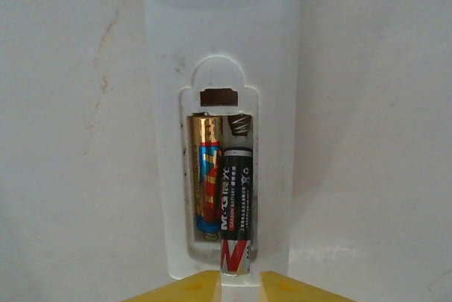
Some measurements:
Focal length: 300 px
> If a level laser beam moves upward across the image from its bottom, which of the blue-and-gold battery at (207, 180) or the white remote control at (223, 67) does it cross first?
the blue-and-gold battery
> After a quarter turn clockwise of the image, which of the white remote control at (223, 67) or the black-and-red battery at (237, 203) lies closer to the right edge?
the white remote control
